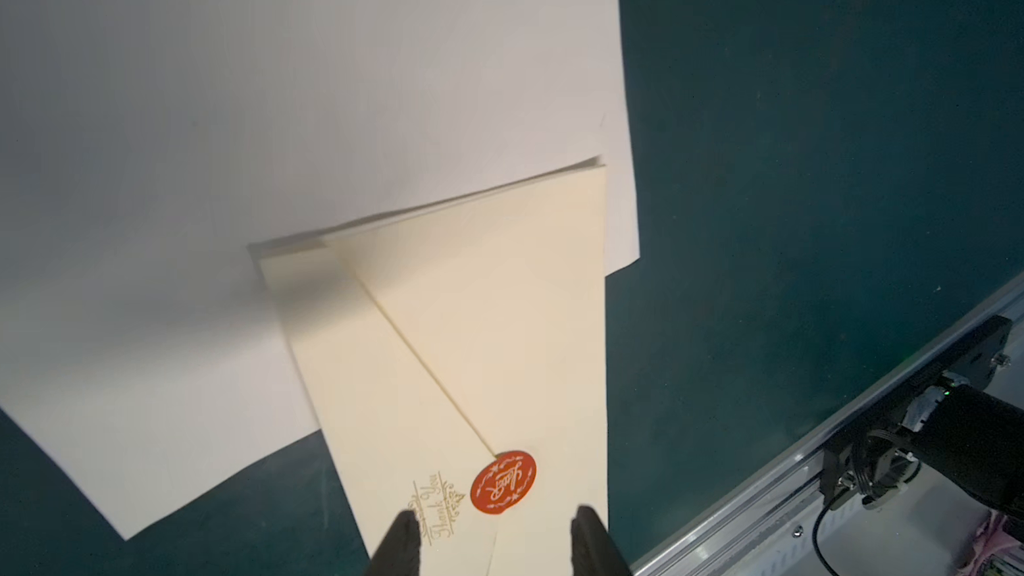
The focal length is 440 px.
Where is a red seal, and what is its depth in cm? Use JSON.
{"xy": [503, 481], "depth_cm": 18.8}
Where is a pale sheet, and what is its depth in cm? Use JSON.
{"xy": [214, 77], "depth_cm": 10.0}
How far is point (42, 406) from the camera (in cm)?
11.0
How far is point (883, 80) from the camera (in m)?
0.20
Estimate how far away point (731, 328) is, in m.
0.22
